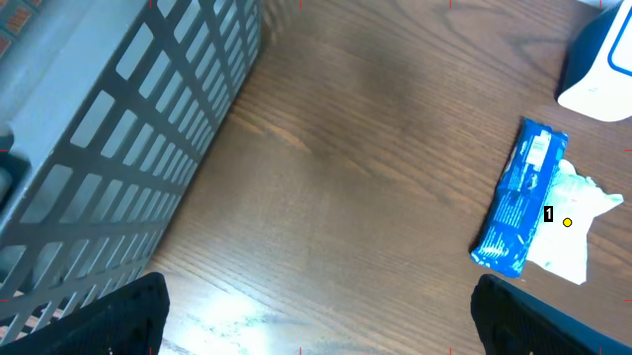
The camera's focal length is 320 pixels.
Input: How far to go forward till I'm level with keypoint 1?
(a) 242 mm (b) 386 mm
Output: a
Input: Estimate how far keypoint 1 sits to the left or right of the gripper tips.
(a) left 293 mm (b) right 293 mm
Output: b
